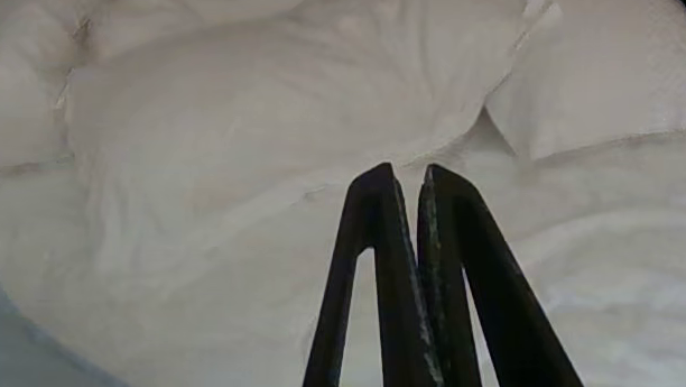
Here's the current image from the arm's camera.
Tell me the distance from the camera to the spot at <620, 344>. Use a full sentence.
The image puts the spot at <620, 344> at a depth of 80.1 cm.
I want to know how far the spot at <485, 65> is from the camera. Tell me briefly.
The spot at <485, 65> sits 111.7 cm from the camera.
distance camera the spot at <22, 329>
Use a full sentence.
The spot at <22, 329> appears at a camera distance of 77.4 cm.
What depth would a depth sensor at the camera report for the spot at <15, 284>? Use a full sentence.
From the lens, the spot at <15, 284> is about 99.6 cm away.
